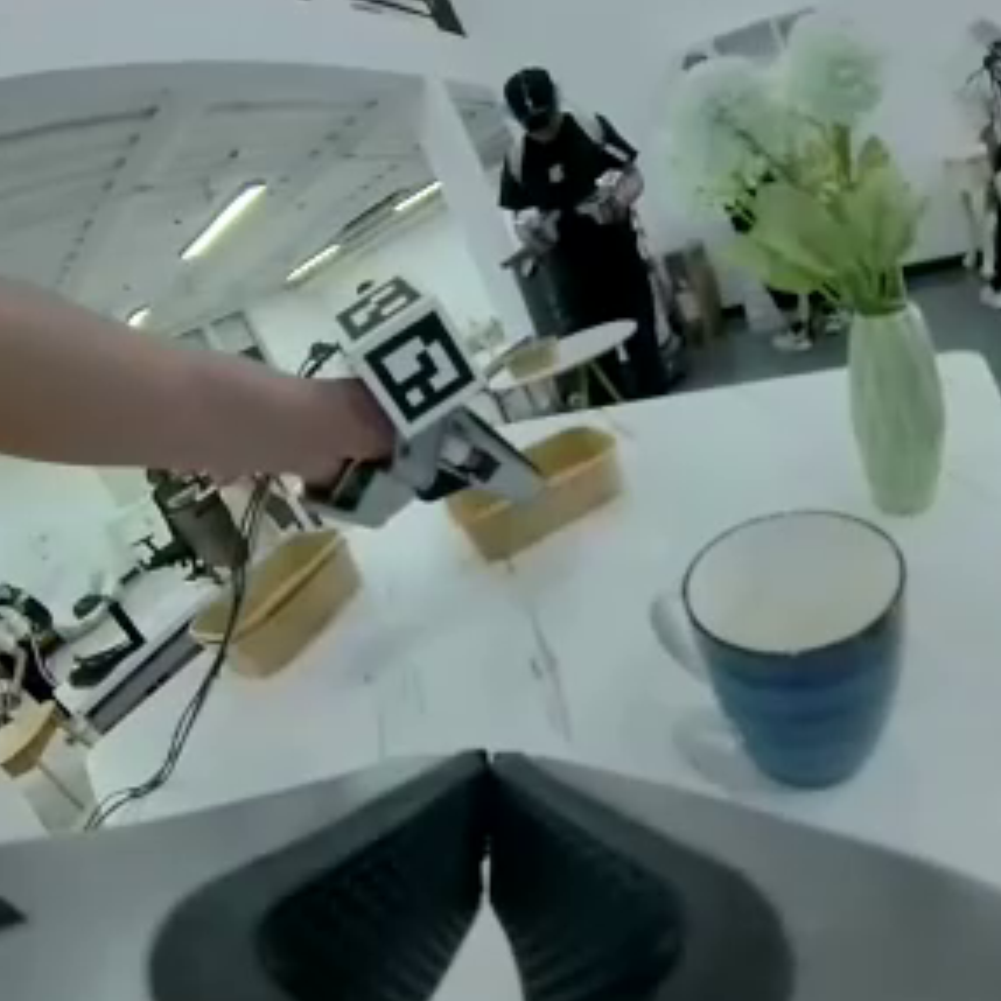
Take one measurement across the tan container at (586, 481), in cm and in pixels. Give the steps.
True size ≈ 14.7 cm
Edge pixels: (467, 532), (613, 448)
Size in the image = sqrt((613 - 467)^2 + (532 - 448)^2) = 168 px
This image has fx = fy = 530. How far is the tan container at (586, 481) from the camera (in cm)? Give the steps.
Distance from the camera = focal length * true size / size in the image = 530 * 14.7 / 168 = 46.4 cm
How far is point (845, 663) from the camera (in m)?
0.136
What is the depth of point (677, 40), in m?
2.870
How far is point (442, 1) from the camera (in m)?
3.377
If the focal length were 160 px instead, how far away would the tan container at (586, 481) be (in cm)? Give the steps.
Distance from the camera = focal length * true size / size in the image = 160 * 14.7 / 168 = 14.0 cm
